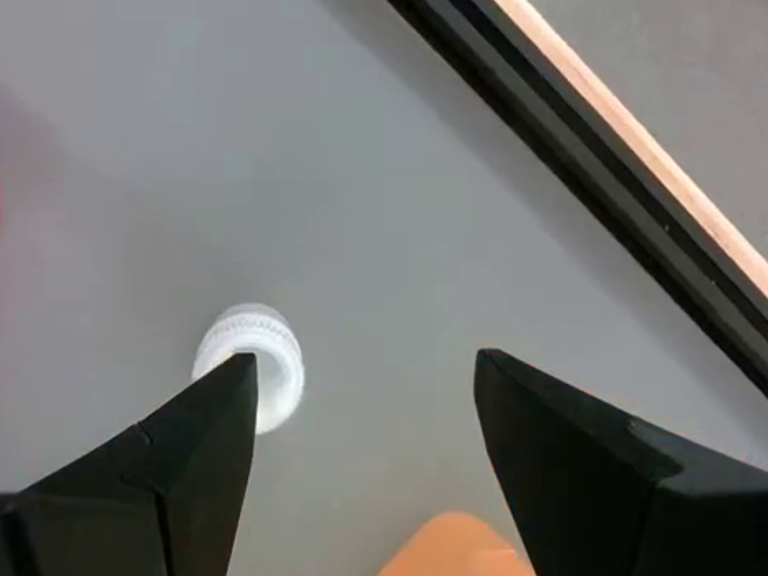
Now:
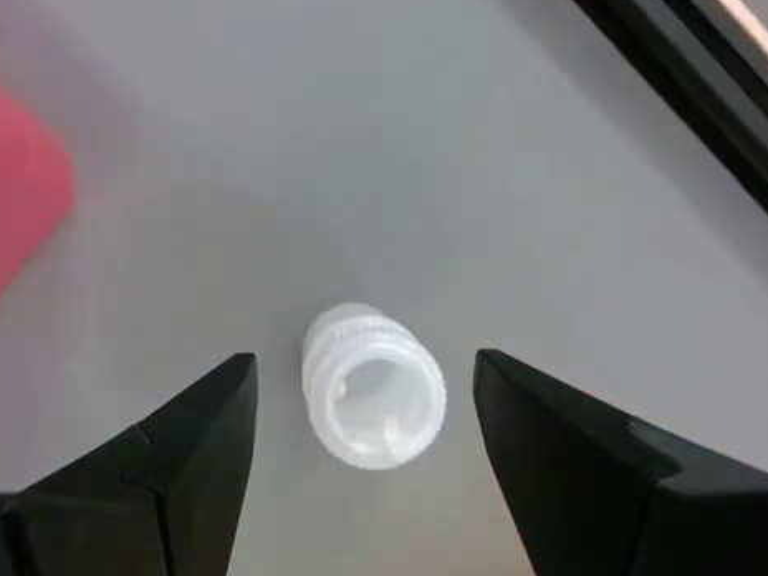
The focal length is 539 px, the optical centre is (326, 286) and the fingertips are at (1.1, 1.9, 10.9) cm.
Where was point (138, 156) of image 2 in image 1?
[54, 179]
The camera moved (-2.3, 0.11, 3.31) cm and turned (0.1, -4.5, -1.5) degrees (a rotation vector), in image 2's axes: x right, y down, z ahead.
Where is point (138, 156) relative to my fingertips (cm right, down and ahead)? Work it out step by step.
Same point in image 1: (54, 179)
Lens distortion: small
With the camera's turn undone = (54, 179) rotated by (-0.1, 4.5, 1.5) degrees = (108, 177)
Shift in x = 108 - 138 = -30 px
Pixels from centre = 108 - 326 = -218 px
Depth = (focal length * move right - pixels from centre * move ahead) / shift = (539 * (-2.3) - (-218) * 3.31) / (-30) = (-1239.7 - (-721.58)) / (-30) = -518.12 / (-30) = 17.3 cm
Right of the camera = (x - centre x) * depth / focal length = (138 - 326) * 17.3 / 539 = -6.0 cm
Down from the camera = (y - centre y) * depth / focal length = (156 - 286) * 17.3 / 539 = -4.2 cm
From the fingertips = (right, down, depth) - fingertips = (-6.0, -4.2, 17.3) - (1.1, 1.9, 10.9) = (-7.1, -6.1, 6.4) cm
Between the fingers? no
